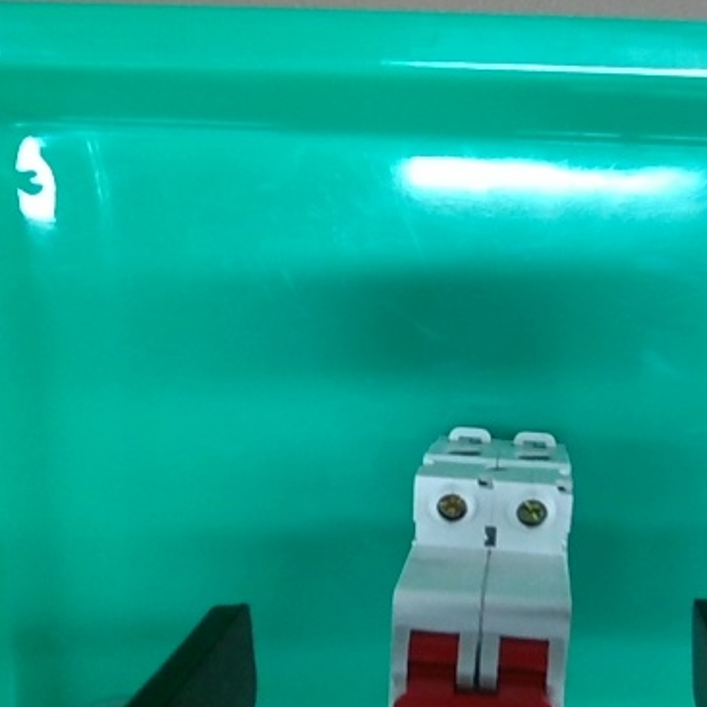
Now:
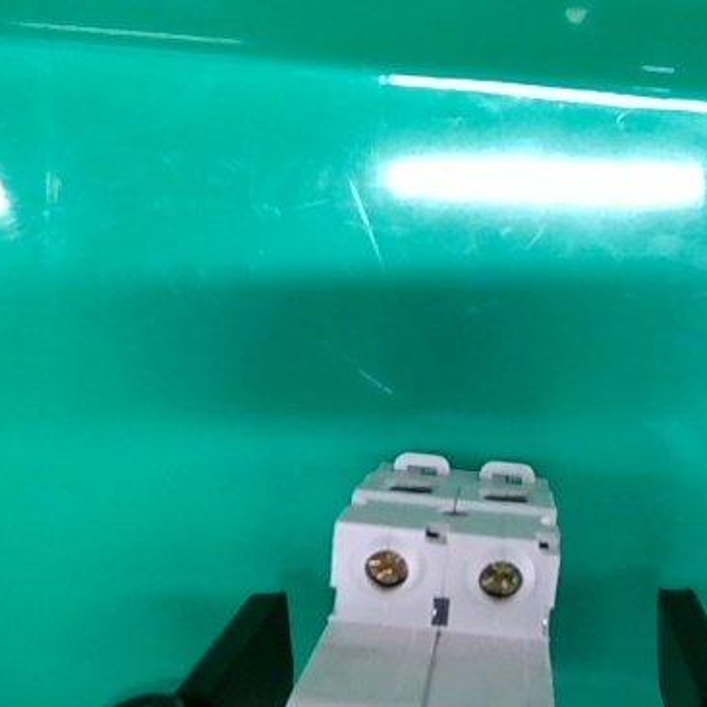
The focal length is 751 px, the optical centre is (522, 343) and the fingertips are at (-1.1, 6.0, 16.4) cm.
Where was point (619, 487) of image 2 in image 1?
[620, 449]
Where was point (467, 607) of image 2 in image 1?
[509, 532]
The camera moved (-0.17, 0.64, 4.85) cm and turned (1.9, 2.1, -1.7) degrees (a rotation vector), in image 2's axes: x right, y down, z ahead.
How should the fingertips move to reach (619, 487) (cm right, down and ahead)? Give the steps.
Match in image 1: (620, 449)
Lens distortion: small
Corrected for the turn = (620, 449) rotated by (-1.9, -2.1, 1.7) degrees = (589, 477)
Disparity in x = 589 − 619 = -30 px
Pixels from centre = 589 − 522 = 67 px
Depth = (focal length × move right − pixels from centre × move ahead) / disparity = (751 × (-0.17) − 67 × 4.85) / (-30) = (-127.67 − 324.95) / (-30) = -452.62 / (-30) = 15.1 cm
Right of the camera = (x − centre x) × depth / focal length = (619 − 522) × 15.1 / 751 = 2.0 cm
Down from the camera = (y − centre y) × depth / focal length = (487 − 343) × 15.1 / 751 = 2.9 cm
Offset = (right, down, depth) − fingertips = (2.0, 2.9, 15.1) − (-1.1, 6.0, 16.4) = (3.1, -3.1, -1.3) cm
Between the fingers? no
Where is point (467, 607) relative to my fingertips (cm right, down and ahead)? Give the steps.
Match in image 1: (509, 532)
Lens distortion: small
Corrected for the turn = (509, 532) rotated by (-1.9, -2.1, 1.7) degrees = (475, 558)
Disparity in y = 558 − 607 = -49 px
Pixels from centre = 558 − 343 = 215 px
Depth = (focal length × move down − pixels from centre × move ahead) / disparity = (751 × 0.64 − 215 × 4.85) / (-49) = (480.64 − 1042.75) / (-49) = -562.11 / (-49) = 11.5 cm
Right of the camera = (x − centre x) × depth / focal length = (467 − 522) × 11.5 / 751 = -0.8 cm
Down from the camera = (y − centre y) × depth / focal length = (607 − 343) × 11.5 / 751 = 4.0 cm
Offset = (right, down, depth) − fingertips = (-0.8, 4.0, 11.5) − (-1.1, 6.0, 16.4) = (0.3, -2.0, -4.9) cm
Between the fingers? no
